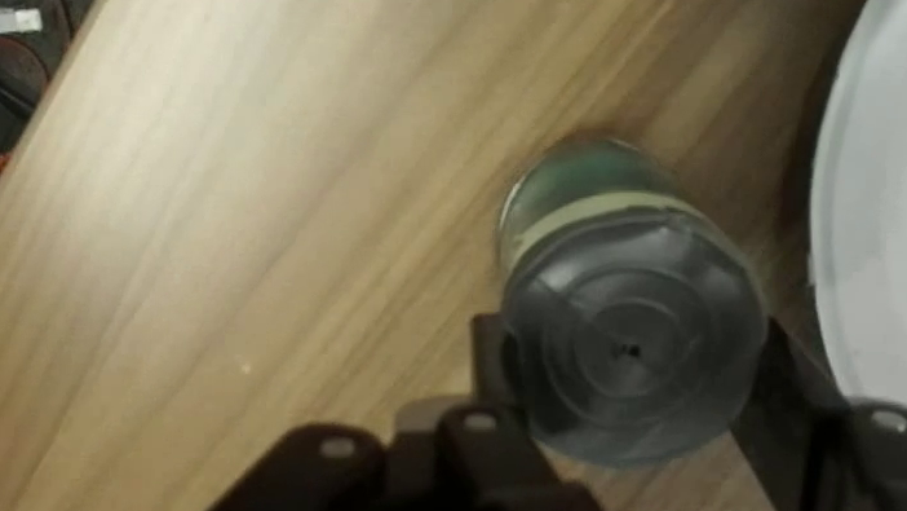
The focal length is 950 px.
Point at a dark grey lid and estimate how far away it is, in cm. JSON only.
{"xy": [635, 371], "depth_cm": 15.3}
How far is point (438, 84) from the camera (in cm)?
21.6
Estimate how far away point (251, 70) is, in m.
0.216
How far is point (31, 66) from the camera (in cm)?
129.2
